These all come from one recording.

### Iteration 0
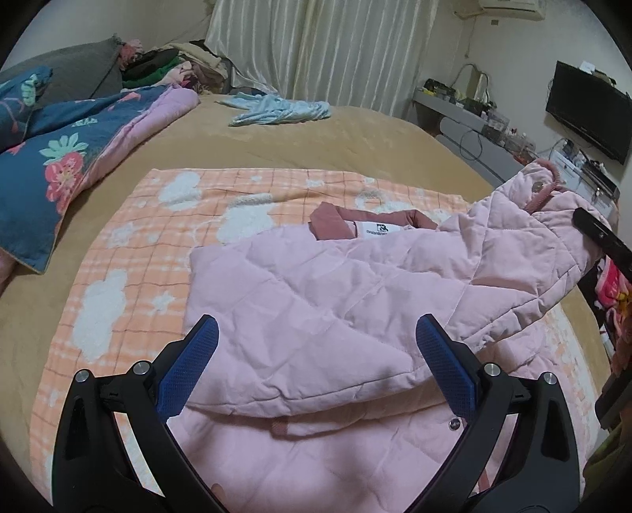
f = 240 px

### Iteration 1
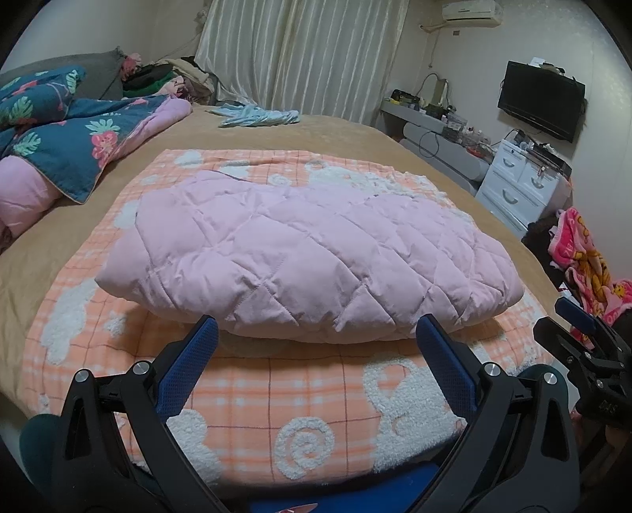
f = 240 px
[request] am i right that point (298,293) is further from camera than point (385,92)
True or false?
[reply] False
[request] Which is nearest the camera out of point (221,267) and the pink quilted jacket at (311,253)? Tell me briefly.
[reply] It's point (221,267).
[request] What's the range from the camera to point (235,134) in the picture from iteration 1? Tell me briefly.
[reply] The camera is 35.8 inches from point (235,134) in the picture from iteration 1.
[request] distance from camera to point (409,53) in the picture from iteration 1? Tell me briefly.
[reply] About 85.2 inches.
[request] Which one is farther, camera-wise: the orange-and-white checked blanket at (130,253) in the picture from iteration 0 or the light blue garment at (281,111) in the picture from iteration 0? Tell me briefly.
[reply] I'd go with the light blue garment.
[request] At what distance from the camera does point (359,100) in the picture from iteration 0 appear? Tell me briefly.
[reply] Somewhere near 88.3 inches.
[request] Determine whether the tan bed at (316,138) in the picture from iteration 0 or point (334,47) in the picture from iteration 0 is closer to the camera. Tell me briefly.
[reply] That would be the tan bed at (316,138) in the picture from iteration 0.
